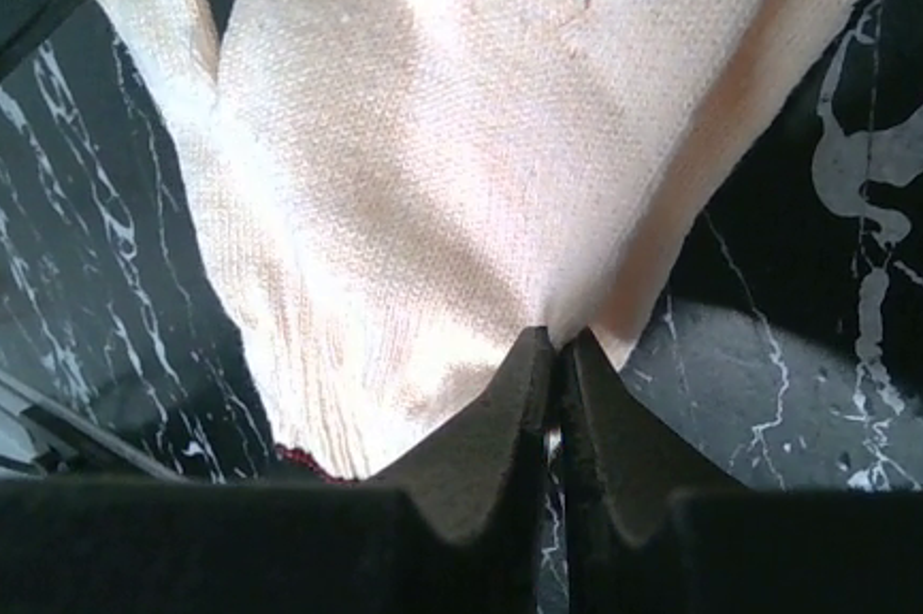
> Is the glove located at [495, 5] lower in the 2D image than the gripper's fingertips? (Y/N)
N.
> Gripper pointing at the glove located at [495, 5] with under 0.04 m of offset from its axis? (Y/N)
N.
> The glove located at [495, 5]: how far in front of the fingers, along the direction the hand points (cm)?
3.1
